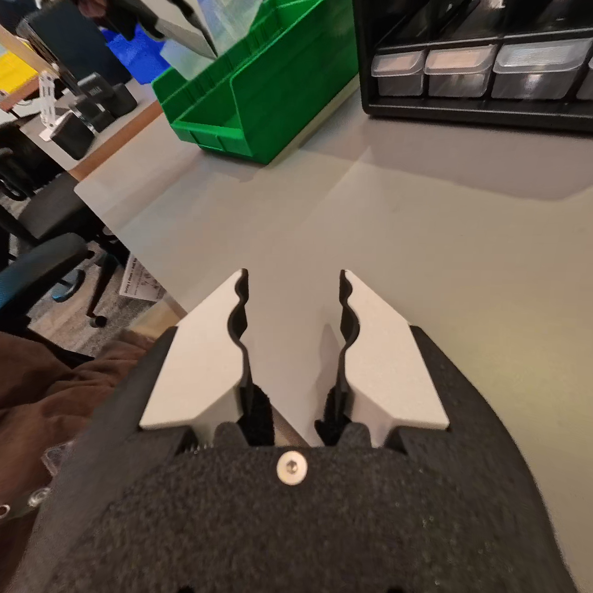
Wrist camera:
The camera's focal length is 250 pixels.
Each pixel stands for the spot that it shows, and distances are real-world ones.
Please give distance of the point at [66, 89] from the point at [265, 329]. Somewhere around 163.8 cm.
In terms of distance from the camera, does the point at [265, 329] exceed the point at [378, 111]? no
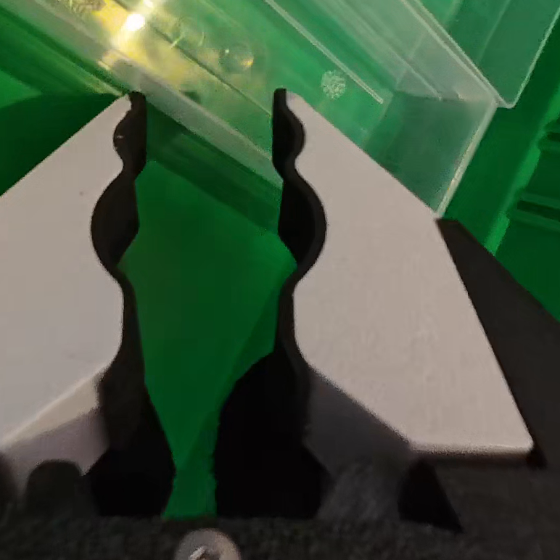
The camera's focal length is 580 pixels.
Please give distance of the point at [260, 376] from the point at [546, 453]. Somewhere around 13.7 cm.
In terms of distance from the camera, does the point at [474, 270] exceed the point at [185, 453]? no
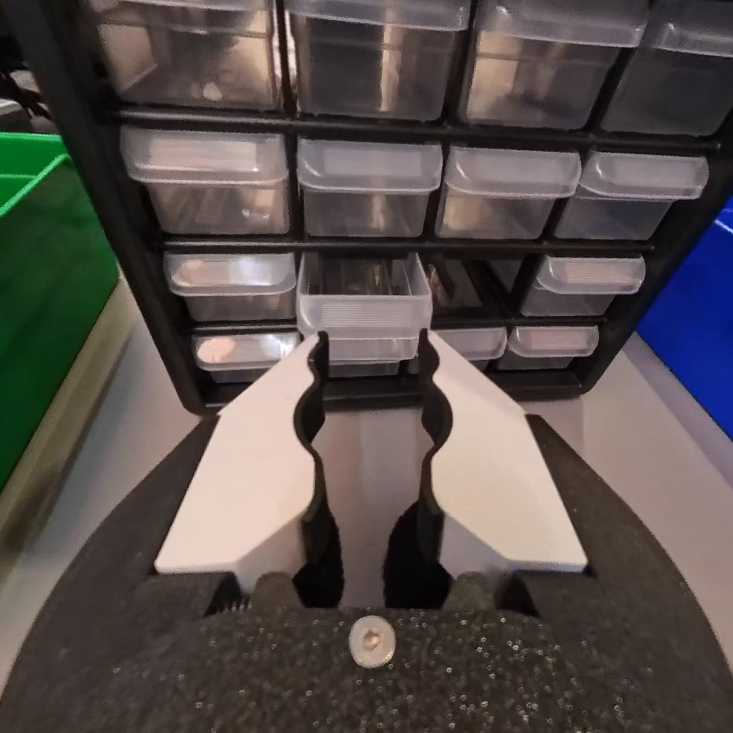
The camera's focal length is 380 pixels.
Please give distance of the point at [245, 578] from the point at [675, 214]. Somewhere around 23.0 cm.
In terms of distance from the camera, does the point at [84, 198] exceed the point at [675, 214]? yes
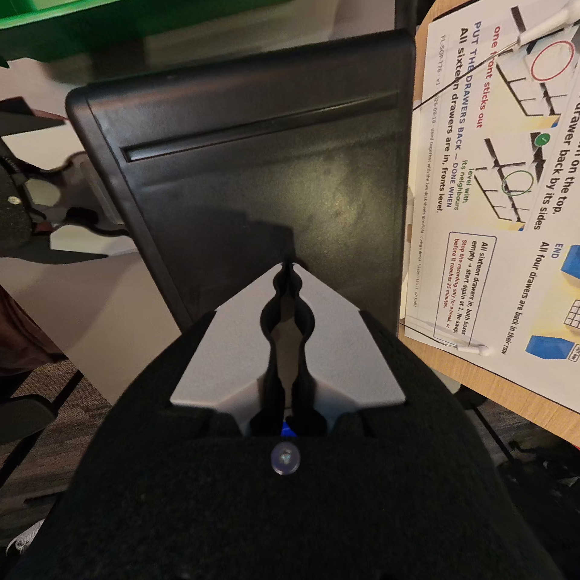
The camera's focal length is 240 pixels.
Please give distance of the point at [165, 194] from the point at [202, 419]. Somewhere around 11.2 cm.
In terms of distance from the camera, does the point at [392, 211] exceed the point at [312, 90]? yes
